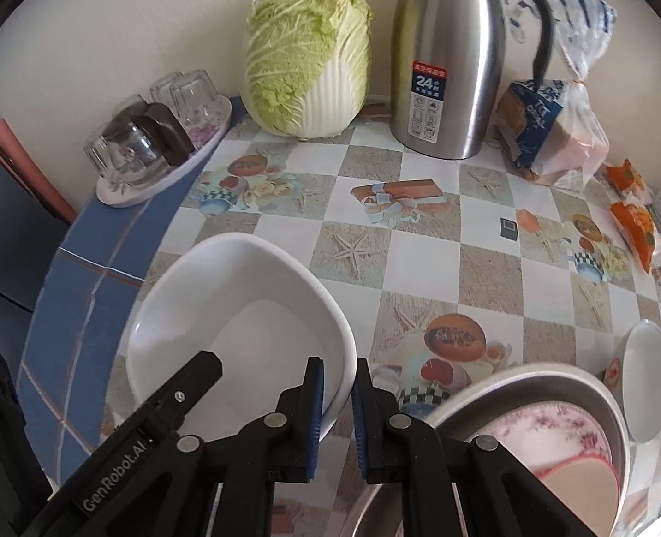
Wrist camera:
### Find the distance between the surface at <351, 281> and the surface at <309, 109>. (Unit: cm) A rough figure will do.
Approximately 19 centimetres.

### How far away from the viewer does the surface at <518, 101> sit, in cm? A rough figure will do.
Approximately 24 centimetres.

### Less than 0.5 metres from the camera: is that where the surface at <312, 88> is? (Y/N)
Y.

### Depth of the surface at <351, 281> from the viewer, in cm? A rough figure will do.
Approximately 24 centimetres.

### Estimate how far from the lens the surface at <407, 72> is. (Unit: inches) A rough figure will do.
Approximately 9 inches.

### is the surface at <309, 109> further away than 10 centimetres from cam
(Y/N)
Y.

